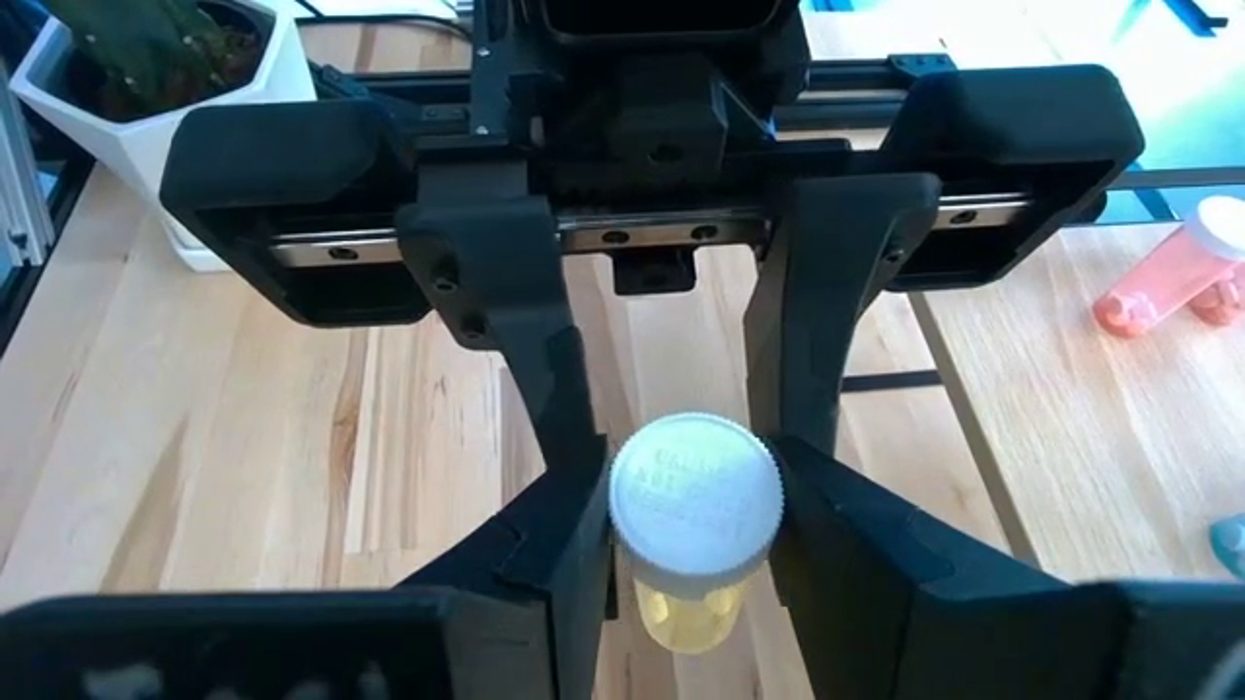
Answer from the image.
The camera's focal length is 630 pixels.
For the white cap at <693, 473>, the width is 26 millimeters.
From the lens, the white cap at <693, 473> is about 94 millimeters away.
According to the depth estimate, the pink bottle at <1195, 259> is 241 millimeters from the camera.
